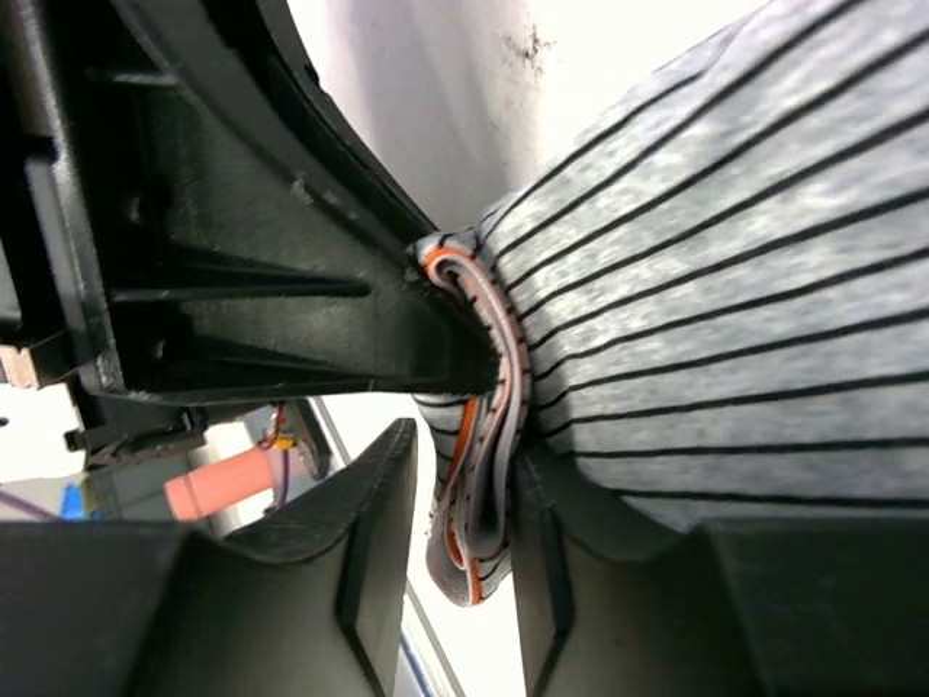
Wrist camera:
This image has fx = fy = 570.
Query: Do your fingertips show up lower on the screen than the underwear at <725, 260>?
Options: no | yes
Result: yes
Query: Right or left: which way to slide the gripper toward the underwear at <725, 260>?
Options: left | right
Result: right
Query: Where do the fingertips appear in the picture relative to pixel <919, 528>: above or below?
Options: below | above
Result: above
